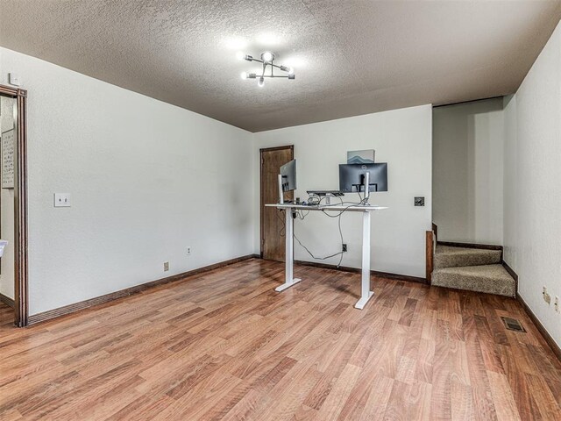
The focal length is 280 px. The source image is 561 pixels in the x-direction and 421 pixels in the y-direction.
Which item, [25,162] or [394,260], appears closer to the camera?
[25,162]

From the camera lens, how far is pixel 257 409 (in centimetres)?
148

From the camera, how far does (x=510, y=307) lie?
2.84 metres

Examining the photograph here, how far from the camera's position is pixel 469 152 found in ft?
13.6

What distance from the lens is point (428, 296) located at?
3.22m

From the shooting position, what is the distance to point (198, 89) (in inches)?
124

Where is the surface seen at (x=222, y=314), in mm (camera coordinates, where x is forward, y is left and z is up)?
(2688, 564, -1006)

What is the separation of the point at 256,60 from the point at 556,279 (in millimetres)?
2805

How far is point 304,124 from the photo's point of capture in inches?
183

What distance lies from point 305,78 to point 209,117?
1.96 metres

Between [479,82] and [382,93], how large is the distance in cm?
96

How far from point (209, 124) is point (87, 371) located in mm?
3447

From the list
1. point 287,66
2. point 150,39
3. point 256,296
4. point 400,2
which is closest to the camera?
point 400,2

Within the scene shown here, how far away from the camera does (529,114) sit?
2.66m

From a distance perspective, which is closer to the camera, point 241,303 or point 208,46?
point 208,46

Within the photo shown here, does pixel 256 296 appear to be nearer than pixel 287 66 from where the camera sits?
No

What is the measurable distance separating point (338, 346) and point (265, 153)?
12.1ft

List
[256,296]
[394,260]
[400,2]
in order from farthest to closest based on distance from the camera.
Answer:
[394,260] > [256,296] > [400,2]

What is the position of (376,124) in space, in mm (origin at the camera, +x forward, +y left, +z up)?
(4031, -1394, 1241)

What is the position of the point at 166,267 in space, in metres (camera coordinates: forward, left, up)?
(3.66, 1.51, -0.76)

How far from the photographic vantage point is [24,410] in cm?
146

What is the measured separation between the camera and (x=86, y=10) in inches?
71.6

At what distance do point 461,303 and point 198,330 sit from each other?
2693 mm
